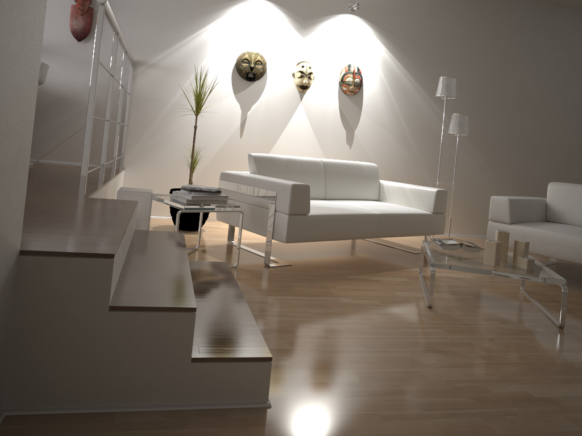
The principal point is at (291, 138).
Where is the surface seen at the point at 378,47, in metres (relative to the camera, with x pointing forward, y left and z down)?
(5.40, -0.95, -0.99)

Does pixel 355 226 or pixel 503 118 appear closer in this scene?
pixel 355 226

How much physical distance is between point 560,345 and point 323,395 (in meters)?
1.38

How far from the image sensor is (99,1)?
2533 millimetres

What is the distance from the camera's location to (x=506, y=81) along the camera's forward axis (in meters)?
5.79

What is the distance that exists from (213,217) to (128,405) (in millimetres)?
3543

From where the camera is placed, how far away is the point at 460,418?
5.21 feet

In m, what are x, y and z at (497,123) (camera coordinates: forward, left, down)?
(5.76, -2.39, -0.17)

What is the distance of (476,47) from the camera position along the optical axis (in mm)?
5693

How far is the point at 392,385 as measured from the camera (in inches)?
69.8

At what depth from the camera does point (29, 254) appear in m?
1.39

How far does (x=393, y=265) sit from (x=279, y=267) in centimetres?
93

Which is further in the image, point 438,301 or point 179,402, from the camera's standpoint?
point 438,301

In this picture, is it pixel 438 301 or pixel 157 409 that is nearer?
pixel 157 409

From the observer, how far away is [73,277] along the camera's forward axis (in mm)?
1416

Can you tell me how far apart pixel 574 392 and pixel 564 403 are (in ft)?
0.46

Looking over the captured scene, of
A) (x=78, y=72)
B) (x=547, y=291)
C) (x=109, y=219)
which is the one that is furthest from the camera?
(x=78, y=72)

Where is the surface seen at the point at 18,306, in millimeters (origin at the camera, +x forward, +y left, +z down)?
(1382, 757, 466)

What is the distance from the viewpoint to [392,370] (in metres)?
1.89

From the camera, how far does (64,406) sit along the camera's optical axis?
4.63 ft

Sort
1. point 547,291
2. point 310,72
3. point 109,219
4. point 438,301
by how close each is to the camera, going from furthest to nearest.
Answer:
point 310,72, point 547,291, point 438,301, point 109,219

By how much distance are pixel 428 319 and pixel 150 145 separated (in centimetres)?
320

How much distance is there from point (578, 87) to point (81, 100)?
562 centimetres
